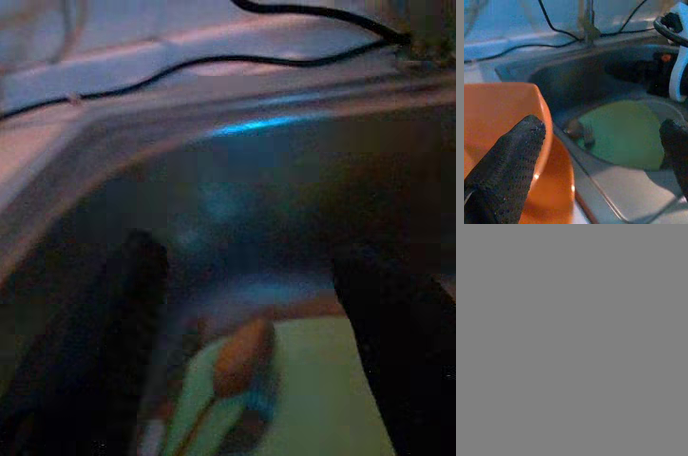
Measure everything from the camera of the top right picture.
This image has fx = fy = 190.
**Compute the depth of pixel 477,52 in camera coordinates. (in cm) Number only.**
43.7

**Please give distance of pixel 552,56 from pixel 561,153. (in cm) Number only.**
33.9

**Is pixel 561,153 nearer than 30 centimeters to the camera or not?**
Yes

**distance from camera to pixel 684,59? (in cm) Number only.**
21.9

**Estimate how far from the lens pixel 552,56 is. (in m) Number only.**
0.476

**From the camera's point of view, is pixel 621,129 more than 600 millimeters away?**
No

